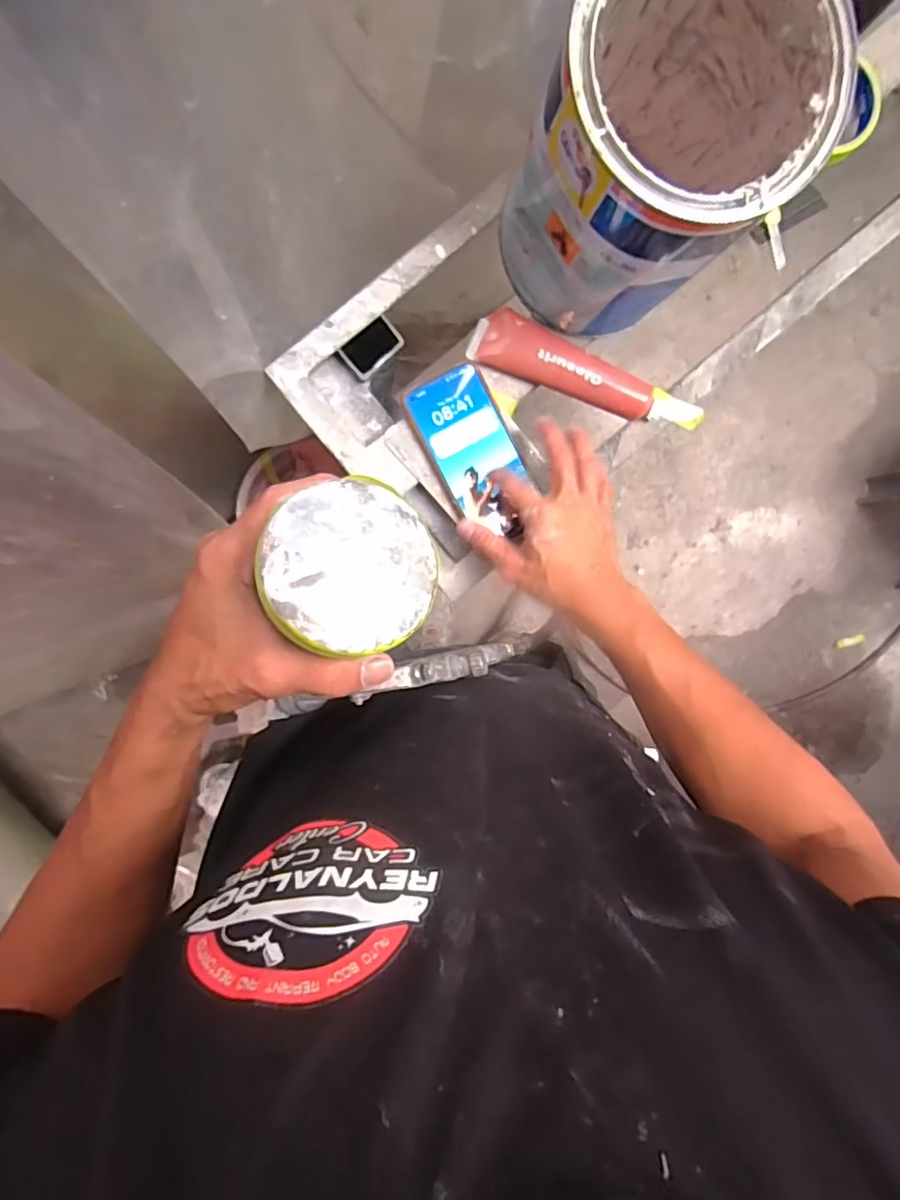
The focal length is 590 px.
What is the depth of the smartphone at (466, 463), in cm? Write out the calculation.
Opposite edges: (435, 378), (518, 540)
Real span across the view ≈ 16.3 cm
Apparent span = √((518 - 435)² + (540 - 378)²) = 182 px
Distance = focal length × real span / apparent span = 590 × 16.3 / 182 = 52.8 cm
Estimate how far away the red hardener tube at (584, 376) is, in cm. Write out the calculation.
Opposite edges: (479, 320), (695, 428)
Real span across the view ≈ 21.4 cm
Apparent span = √((695 - 479)² + (428 - 320)²) = 241 px
Distance = focal length × real span / apparent span = 590 × 21.4 / 241 = 52.4 cm
